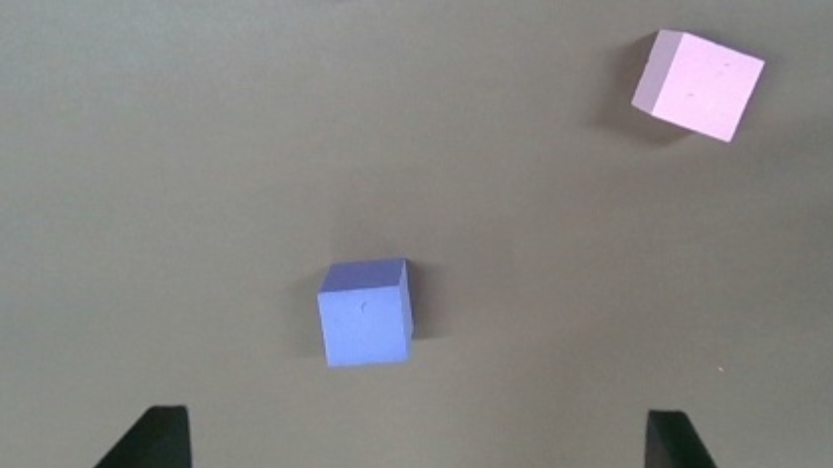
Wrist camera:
Starting your eye at the light blue foam cube at pixel [364, 299] in the image and moving it to the pink block at pixel [696, 85], does your gaze move right or left?
right
If the arm slides the pink block at pixel [696, 85] to the right in the image, does that move it toward or away from the light blue foam cube at pixel [364, 299]?
away from
